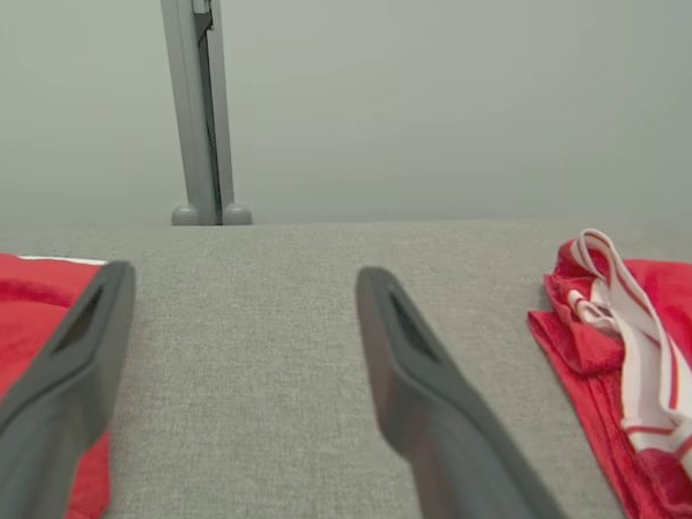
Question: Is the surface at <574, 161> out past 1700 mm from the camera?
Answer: no

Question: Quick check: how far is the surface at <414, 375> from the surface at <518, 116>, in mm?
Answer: 673 mm

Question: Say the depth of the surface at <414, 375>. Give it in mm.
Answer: 83 mm

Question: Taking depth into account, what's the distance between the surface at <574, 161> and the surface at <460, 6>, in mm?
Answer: 239 mm

